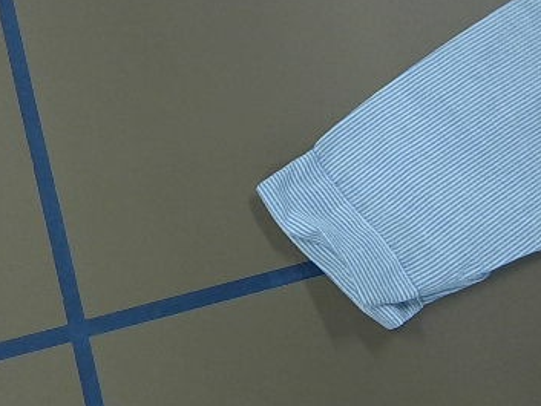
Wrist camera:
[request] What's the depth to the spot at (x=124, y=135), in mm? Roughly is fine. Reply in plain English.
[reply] About 425 mm from the camera.
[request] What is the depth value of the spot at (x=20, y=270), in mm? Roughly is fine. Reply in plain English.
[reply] 407 mm, roughly.
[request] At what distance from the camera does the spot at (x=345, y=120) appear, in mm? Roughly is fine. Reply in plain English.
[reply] 438 mm from the camera.
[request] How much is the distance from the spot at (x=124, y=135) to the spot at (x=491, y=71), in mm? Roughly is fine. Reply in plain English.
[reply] It comes to 232 mm.
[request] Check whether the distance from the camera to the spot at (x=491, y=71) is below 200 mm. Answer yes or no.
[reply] no
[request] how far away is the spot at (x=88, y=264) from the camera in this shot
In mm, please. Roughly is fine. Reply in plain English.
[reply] Depth: 412 mm.
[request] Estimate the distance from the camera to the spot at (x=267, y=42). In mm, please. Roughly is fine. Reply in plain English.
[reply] That's 443 mm.
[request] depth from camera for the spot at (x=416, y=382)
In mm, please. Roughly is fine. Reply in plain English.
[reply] Maybe 424 mm.
